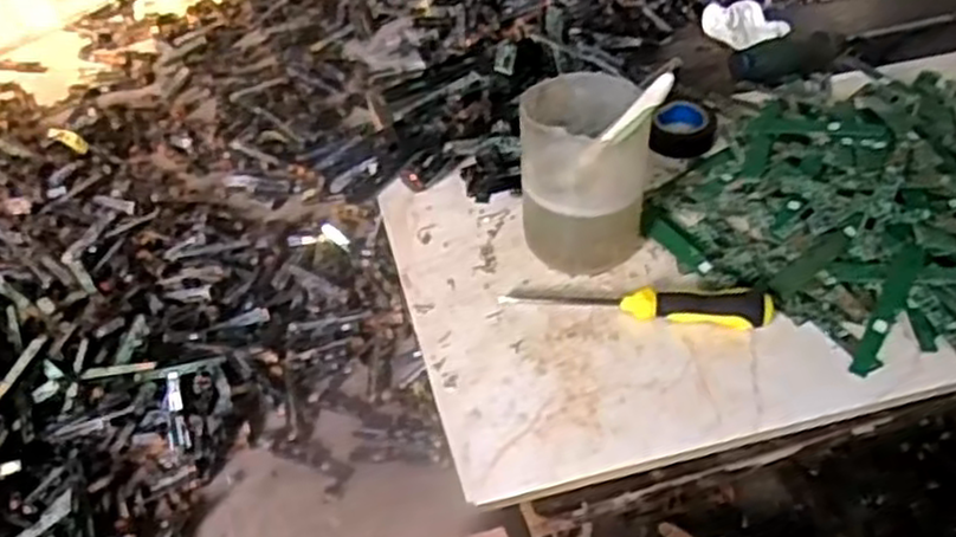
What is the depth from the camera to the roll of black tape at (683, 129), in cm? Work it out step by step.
Edges: (651, 129), (716, 129)
True size across the line of sight ≈ 5.0 cm
Size in pixels = 716 - 651 = 65 px
Focal length ≈ 890 px
Depth = focal length × true size / size in pixels = 890 × 5.0 / 65 = 68.5 cm
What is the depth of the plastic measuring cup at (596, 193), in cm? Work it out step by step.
Edges: (584, 72), (584, 274)
True size across the line of sight ≈ 12.5 cm
Size in pixels = 274 - 72 = 202 px
Depth = focal length × true size / size in pixels = 890 × 12.5 / 202 = 55.1 cm
